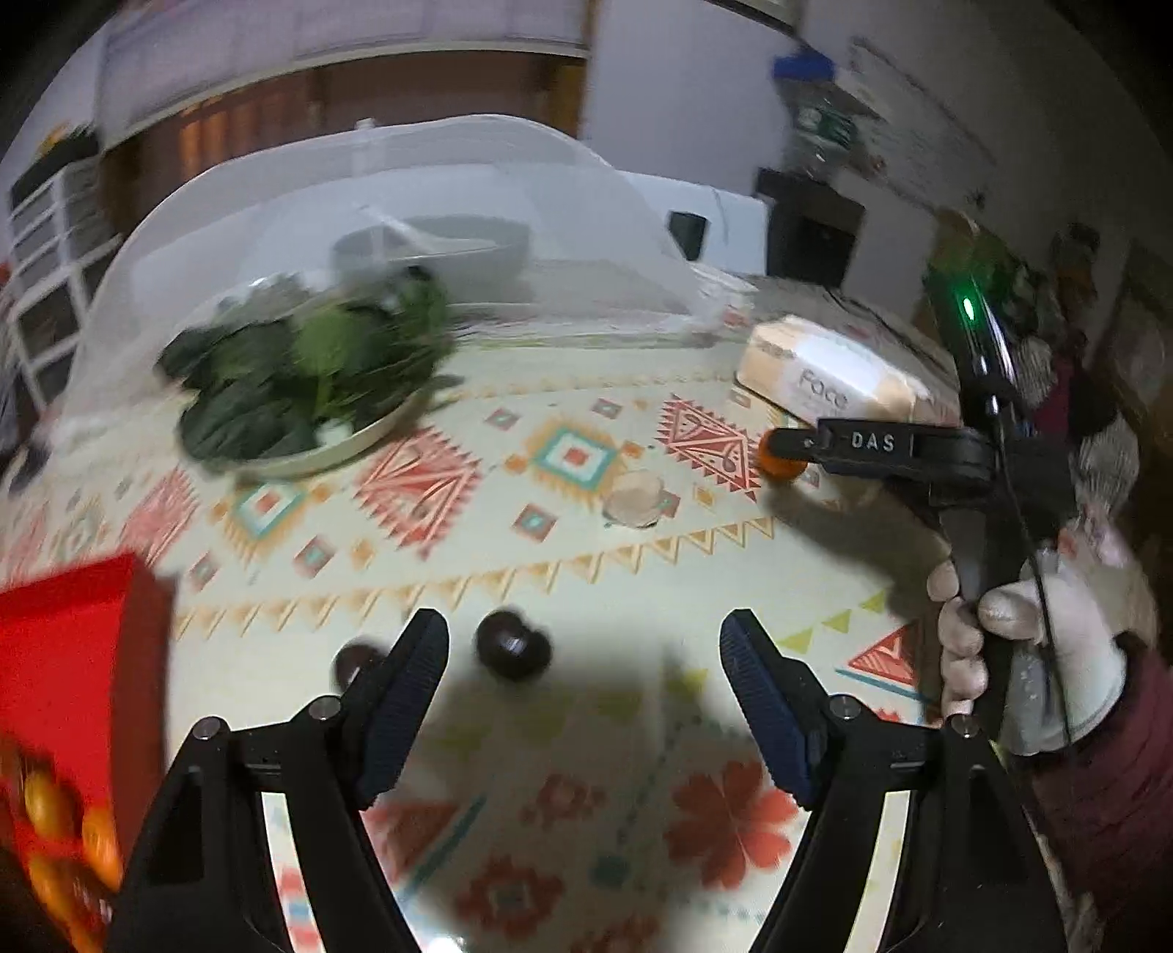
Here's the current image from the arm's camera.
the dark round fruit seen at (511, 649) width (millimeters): 29
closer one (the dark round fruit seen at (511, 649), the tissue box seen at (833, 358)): dark round fruit
